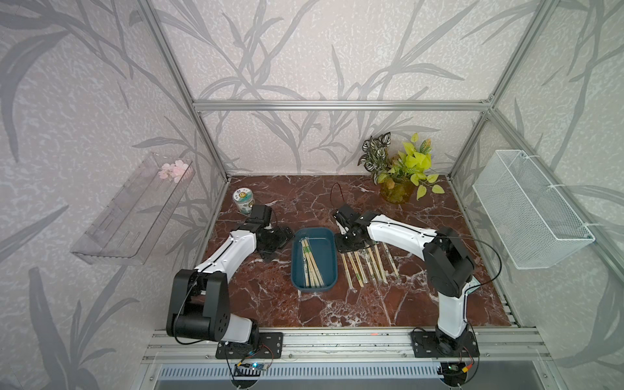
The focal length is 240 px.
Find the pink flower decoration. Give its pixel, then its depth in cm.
(178, 170), 77.2 cm
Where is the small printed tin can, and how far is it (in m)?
(242, 197), 1.032 m
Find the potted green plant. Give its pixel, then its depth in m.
(396, 175), 0.980 m
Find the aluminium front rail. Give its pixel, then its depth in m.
(509, 345), 0.768 m
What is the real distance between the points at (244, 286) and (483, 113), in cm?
115.9
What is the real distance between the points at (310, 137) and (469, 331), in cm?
91.3
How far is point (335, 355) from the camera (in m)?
0.742
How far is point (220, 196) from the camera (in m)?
1.205
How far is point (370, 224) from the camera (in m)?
0.654
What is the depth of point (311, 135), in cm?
110.0
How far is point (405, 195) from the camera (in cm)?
113.1
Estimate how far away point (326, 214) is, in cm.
108.2
